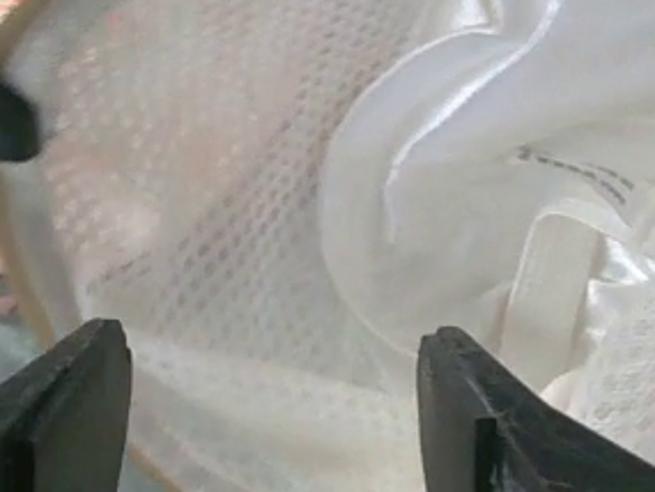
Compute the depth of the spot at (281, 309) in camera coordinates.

Around 8.2 in

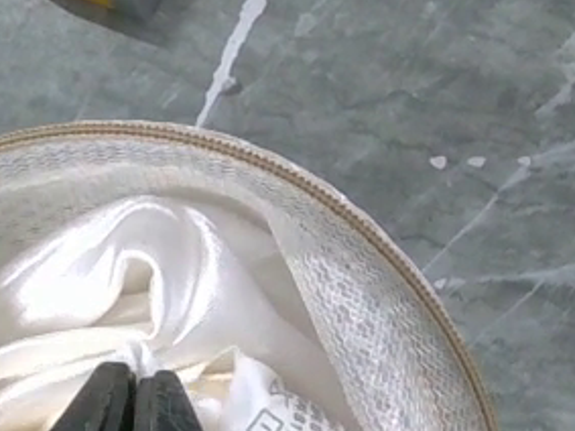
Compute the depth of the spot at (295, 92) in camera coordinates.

Around 10.7 in

